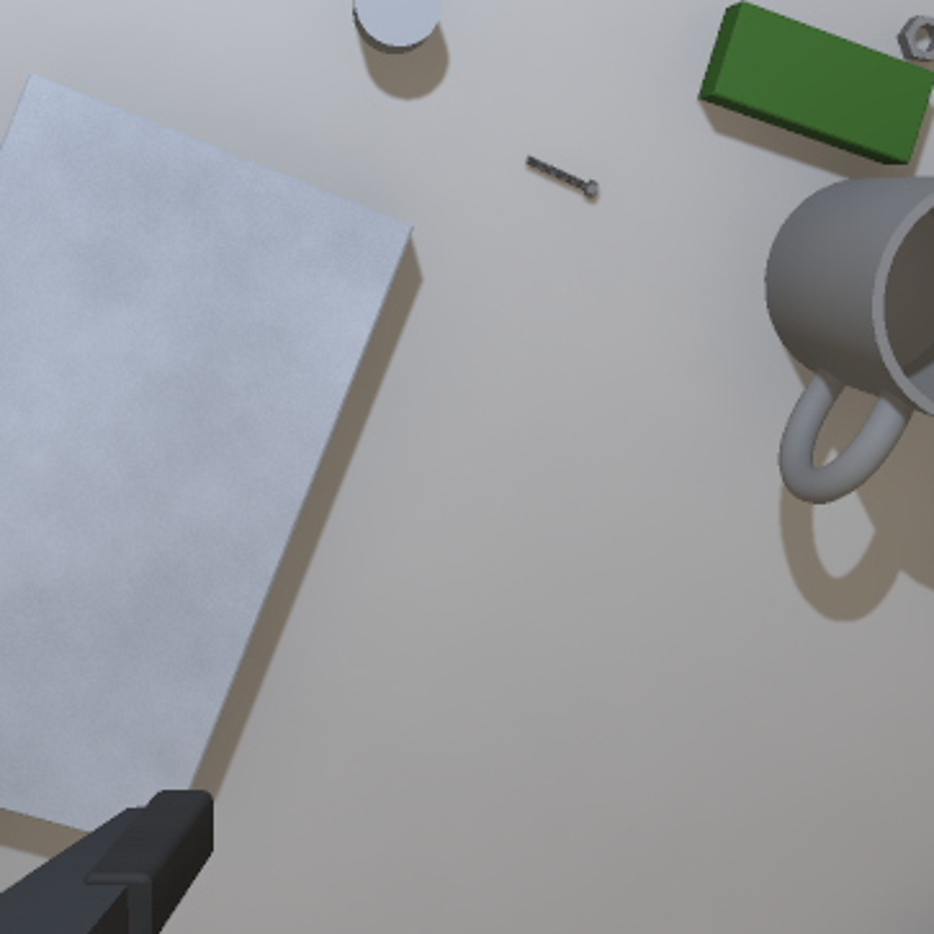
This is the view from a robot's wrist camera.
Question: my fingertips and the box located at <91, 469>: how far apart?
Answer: 9.8 in.

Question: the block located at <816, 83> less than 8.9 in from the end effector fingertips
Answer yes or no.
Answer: no

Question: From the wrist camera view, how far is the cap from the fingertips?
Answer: About 10.4 in.

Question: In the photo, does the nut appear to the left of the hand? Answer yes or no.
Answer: no

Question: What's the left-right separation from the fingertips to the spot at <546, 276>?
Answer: For the spot at <546, 276>: 0.4 in left.

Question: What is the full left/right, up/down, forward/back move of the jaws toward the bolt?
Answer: 0.2 in left, 3.5 in up and 10.0 in forward, gripper frame.

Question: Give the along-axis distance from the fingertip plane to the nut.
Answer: 10.8 in ahead.

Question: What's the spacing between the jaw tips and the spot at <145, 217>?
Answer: Distance is 9.9 in.

